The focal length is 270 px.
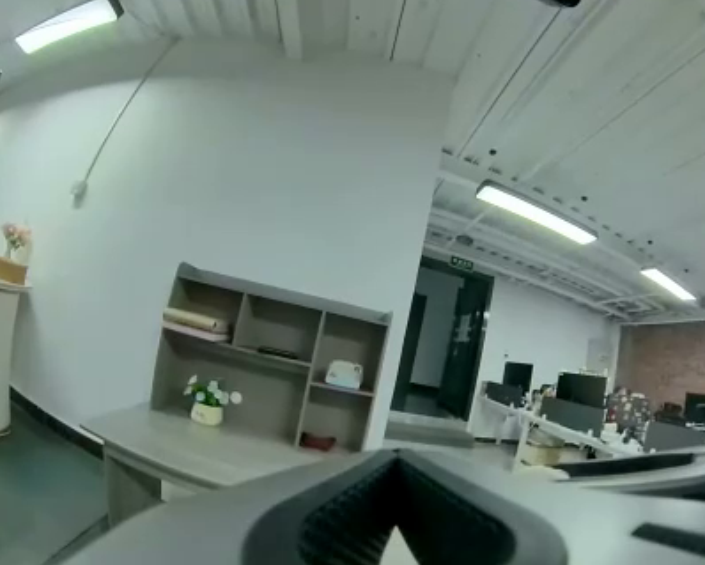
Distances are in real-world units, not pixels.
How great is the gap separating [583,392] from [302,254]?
2.74 metres

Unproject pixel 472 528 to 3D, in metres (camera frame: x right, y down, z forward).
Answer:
(0.029, 0.062, 0.046)

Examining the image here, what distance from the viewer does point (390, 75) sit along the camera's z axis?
1381 millimetres

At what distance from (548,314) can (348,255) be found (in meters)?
4.57

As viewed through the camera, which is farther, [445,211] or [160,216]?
[445,211]

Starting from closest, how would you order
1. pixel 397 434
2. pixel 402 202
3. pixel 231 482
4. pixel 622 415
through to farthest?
1. pixel 231 482
2. pixel 402 202
3. pixel 622 415
4. pixel 397 434

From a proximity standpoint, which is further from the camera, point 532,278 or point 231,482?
point 532,278

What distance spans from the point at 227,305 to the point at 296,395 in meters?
0.46

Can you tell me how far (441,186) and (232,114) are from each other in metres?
2.06

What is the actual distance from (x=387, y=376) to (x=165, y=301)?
37.24 inches

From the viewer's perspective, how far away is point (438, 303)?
4351 millimetres

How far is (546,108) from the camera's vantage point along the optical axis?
1.41 meters

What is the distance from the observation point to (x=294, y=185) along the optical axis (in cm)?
119.0

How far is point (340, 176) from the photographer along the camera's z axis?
3.986ft

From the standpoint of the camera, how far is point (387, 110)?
132.0 cm

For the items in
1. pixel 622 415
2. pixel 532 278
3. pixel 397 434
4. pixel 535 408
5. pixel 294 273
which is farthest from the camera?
pixel 532 278

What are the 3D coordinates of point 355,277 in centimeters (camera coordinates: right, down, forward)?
(1.0, -2.3, 112.3)

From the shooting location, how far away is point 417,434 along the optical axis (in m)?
3.24

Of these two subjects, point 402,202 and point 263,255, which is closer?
point 263,255

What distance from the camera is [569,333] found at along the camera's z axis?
3.93 m

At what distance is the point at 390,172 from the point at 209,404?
1.26m

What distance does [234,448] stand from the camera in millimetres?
751

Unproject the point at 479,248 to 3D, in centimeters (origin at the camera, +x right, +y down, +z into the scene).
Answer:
(191.9, -55.8, 381.7)
